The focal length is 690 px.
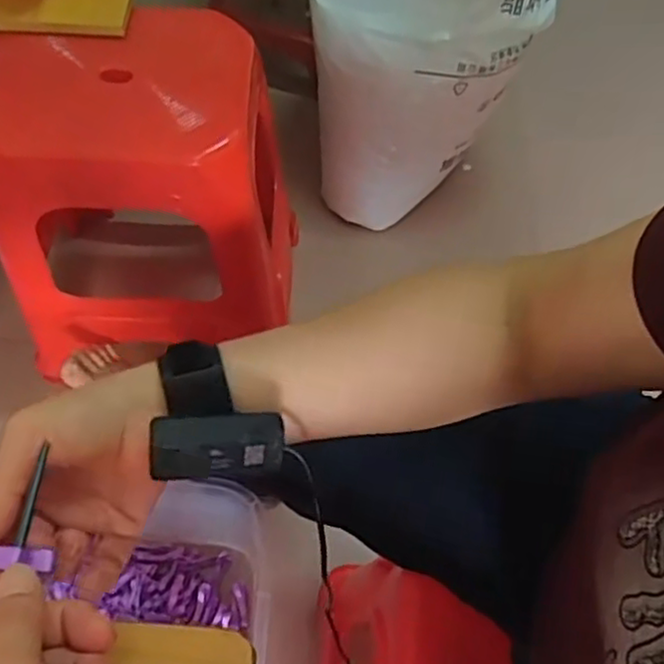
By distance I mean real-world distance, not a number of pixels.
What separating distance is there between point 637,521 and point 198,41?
2.624 ft

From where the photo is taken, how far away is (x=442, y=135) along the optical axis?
3.945 ft

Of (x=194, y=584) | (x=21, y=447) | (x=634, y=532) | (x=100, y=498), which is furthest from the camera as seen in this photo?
(x=194, y=584)

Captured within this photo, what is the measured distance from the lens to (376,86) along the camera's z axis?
3.557ft

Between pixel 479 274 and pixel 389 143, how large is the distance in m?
0.817

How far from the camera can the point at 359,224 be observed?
1328 millimetres

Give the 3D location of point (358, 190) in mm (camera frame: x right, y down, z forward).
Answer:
(50, -256, 1253)

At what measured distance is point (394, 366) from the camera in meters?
0.394

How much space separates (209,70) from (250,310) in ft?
1.073

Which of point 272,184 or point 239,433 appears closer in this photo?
point 239,433

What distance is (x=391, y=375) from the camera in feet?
1.298

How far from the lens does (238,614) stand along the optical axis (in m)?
0.975

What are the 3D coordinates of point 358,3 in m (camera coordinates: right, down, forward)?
(0.041, -0.492, 1.038)

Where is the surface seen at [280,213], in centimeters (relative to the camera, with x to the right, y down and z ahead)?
(-8.4, -19.5, 114.3)

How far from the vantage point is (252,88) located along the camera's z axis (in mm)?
920

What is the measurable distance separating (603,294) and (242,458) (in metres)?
0.198

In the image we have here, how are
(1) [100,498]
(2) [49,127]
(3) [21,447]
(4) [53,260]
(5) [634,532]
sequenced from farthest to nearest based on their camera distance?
(4) [53,260]
(2) [49,127]
(1) [100,498]
(3) [21,447]
(5) [634,532]

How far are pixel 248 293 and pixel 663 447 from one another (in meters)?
0.735

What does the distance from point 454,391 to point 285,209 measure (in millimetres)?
792

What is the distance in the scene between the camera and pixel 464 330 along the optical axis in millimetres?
391

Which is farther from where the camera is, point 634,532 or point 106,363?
point 106,363

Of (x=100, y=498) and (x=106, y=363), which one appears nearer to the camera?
(x=100, y=498)

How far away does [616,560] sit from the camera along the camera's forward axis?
0.976 feet
